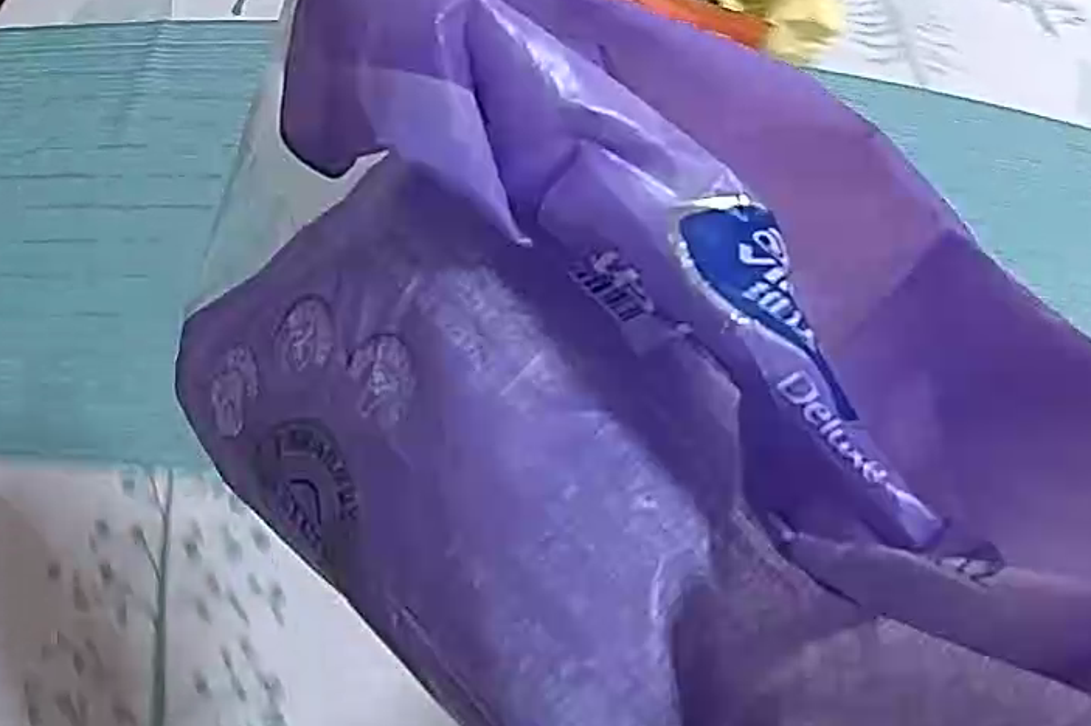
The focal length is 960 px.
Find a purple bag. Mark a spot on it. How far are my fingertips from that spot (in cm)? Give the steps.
Where the fingertips would meet: pixel (662, 703), depth ≈ 13.1 cm
Purple bag: pixel (810, 568), depth ≈ 8.8 cm
Forward = object depth - fingertip depth = 8.8 - 13.1 = -4.3 cm
Right of the fingertips ≈ 1.4 cm
Down from the fingertips ≈ -2.4 cm
Total distance = sqrt(forward^2 + right^2 + down^2) = sqrt((-4.3)^2 + 1.4^2 + (-2.4)^2) = 5.1 cm
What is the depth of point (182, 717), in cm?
23.3
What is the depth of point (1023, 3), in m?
0.505
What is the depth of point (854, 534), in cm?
8.7
